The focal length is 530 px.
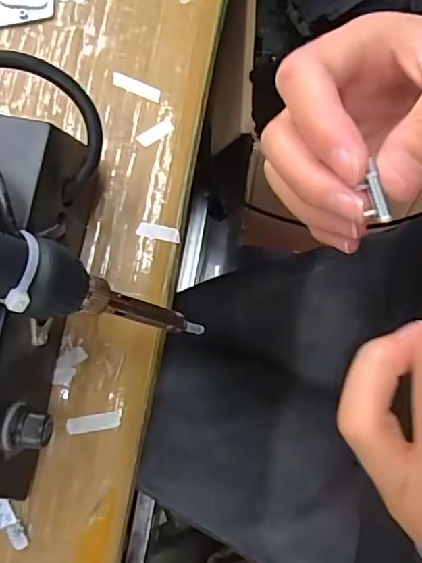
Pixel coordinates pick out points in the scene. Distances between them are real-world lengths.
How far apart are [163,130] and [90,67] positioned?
0.148ft

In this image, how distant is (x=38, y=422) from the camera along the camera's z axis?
7.20 inches

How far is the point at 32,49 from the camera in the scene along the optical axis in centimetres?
23.6

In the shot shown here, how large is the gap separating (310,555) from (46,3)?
397mm

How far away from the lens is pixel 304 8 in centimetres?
66.9

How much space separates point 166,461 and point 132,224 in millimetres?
243

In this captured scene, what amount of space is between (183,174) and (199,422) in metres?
0.226

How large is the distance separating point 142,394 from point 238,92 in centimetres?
52.7

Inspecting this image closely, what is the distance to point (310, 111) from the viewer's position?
156mm

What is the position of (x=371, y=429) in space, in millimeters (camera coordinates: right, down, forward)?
(41, 37, 141)

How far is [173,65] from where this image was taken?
0.240m

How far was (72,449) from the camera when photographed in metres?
0.212

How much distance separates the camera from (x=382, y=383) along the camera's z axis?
144 millimetres

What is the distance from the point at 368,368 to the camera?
147 millimetres

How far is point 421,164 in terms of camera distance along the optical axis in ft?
0.502

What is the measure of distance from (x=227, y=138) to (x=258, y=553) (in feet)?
1.520

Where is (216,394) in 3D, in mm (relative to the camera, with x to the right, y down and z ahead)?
(3, 84, 413)

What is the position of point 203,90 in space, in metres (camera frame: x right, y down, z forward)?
(-0.004, -0.090, 0.243)
